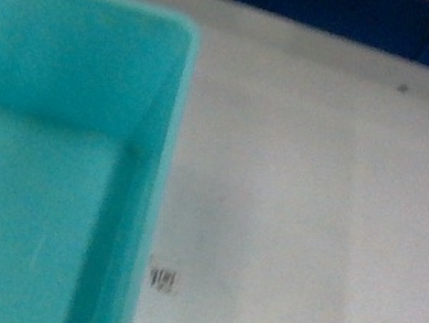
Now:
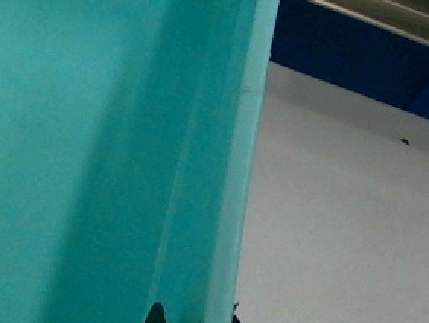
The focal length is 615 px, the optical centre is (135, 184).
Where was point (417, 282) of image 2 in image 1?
[416, 223]
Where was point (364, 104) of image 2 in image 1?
[375, 58]
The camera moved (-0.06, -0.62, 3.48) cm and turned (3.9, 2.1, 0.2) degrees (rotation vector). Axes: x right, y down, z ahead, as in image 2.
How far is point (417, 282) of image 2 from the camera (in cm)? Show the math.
Same point in image 1: (416, 223)
Lens distortion: small
Corrected for the turn = (416, 223) rotated by (-3.9, -2.1, -0.2) degrees = (391, 263)
Shift in x = 391 - 417 = -26 px
Pixels from centre = 391 - 135 = 256 px
Depth = (focal length · move right - pixels from centre · move ahead) / shift = (615 · (-0.06) - 256 · 3.48) / (-26) = (-36.9 - 890.88) / (-26) = -927.78 / (-26) = 35.7 cm
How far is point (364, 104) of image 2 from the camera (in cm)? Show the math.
Same point in image 1: (375, 58)
Lens distortion: small
Corrected for the turn = (375, 58) rotated by (-3.9, -2.1, -0.2) degrees = (346, 102)
Shift in x = 346 - 364 = -18 px
Pixels from centre = 346 - 135 = 211 px
Depth = (focal length · move right - pixels from centre · move ahead) / shift = (615 · (-0.06) - 211 · 3.48) / (-18) = (-36.9 - 734.28) / (-18) = -771.18 / (-18) = 42.8 cm
